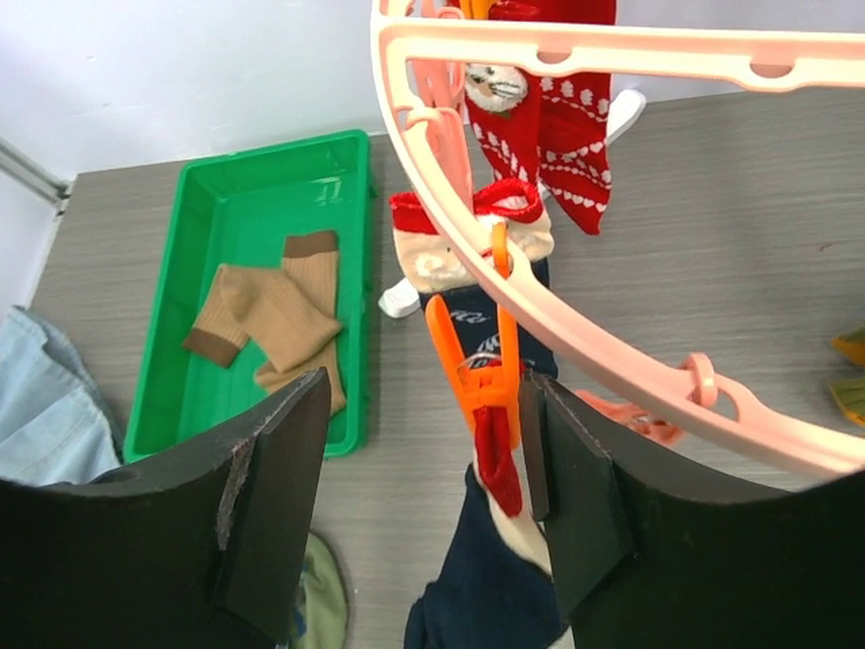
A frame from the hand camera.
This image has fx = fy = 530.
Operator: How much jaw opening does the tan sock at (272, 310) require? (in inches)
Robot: Roughly 2.9 in.
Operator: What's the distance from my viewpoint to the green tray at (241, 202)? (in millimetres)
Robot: Its depth is about 688 mm.
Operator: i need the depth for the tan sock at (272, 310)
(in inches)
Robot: Around 22.5 in.
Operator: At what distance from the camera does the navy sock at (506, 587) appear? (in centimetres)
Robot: I'd say 18.8 cm.
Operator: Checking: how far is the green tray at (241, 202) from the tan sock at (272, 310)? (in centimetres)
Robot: Looks like 20.0 cm.
